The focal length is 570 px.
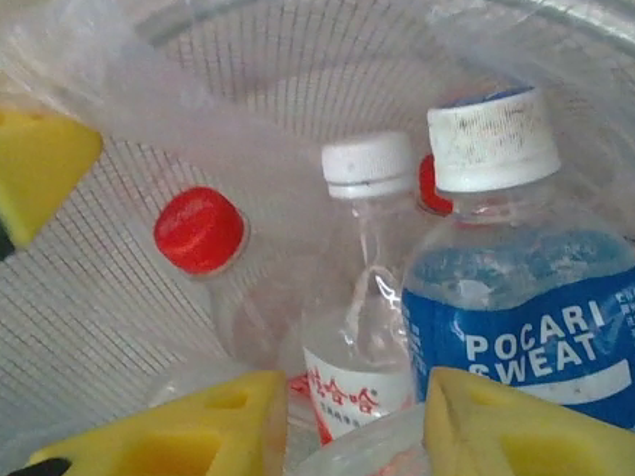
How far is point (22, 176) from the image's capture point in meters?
0.153

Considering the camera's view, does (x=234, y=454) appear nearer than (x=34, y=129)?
Yes

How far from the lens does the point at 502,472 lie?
6.3 centimetres

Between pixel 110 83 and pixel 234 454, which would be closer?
pixel 234 454

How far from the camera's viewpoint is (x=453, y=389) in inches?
3.30

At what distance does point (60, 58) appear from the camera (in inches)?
5.77

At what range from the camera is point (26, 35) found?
0.486 feet

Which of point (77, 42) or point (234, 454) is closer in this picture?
point (234, 454)

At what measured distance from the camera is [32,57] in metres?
0.148

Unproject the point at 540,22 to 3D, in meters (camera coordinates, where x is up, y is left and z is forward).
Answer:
(0.041, -0.043, 0.104)

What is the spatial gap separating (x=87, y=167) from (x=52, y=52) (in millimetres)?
36

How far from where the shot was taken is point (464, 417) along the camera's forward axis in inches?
2.99

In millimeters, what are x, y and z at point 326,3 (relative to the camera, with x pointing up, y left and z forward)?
(56, -2, 133)

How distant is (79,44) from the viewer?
0.144 m

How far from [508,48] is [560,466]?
85 mm

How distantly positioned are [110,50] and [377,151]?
0.082m

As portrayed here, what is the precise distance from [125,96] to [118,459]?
0.361 ft

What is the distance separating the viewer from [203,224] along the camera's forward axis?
20.2 centimetres

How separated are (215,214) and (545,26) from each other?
0.130 metres

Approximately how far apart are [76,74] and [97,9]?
0.018m

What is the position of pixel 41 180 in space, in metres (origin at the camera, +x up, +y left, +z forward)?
(0.016, 0.075, 0.158)
